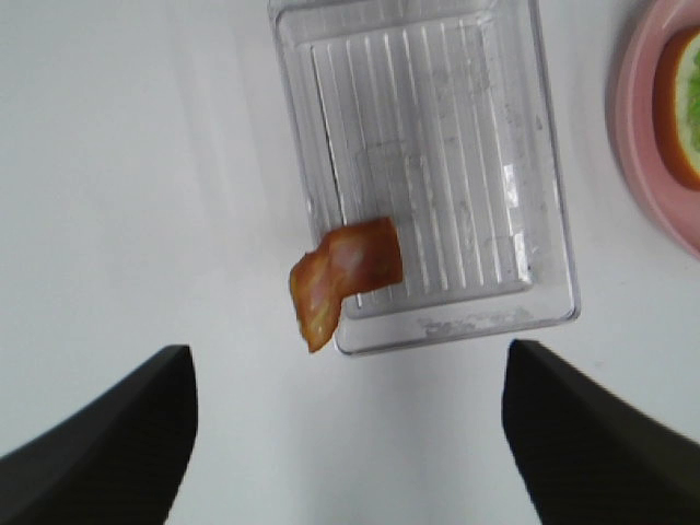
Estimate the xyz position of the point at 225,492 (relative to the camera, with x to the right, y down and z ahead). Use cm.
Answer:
(-7.7, 16.1, 34.5)

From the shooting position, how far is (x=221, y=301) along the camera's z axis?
0.33 meters

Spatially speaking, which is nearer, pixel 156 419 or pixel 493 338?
pixel 156 419

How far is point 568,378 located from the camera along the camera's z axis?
0.321ft

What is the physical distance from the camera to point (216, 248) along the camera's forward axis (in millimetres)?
329

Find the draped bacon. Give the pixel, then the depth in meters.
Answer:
(345, 269), 0.326 meters

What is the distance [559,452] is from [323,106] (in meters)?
0.26

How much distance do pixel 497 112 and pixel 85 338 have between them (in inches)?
11.18

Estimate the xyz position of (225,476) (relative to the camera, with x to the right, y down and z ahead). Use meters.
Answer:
(-0.077, 0.150, 0.344)

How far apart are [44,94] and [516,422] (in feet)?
1.04

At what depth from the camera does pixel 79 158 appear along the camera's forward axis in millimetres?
321

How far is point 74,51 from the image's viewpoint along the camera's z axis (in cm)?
31.5

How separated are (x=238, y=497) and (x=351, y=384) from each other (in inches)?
4.01

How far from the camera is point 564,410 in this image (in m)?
0.09

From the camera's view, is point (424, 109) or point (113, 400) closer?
point (113, 400)

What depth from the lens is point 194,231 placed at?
0.33m

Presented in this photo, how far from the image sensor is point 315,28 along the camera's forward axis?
0.32m
